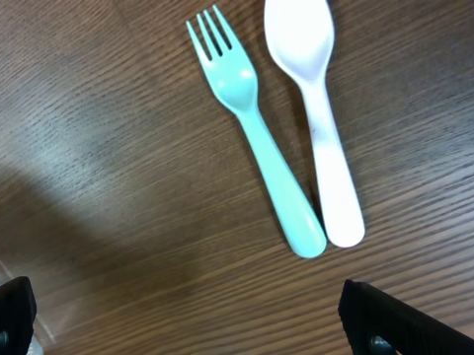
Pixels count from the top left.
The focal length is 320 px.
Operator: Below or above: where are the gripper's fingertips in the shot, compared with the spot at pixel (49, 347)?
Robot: above
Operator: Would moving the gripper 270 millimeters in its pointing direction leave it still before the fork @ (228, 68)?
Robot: nope
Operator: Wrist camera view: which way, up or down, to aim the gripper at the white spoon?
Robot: up
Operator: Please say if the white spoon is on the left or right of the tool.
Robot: right
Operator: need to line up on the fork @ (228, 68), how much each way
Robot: right: 17 millimeters, then up: 52 millimeters
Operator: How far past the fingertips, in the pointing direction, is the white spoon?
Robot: about 107 millimeters
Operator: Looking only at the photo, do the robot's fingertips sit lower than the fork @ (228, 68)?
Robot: yep
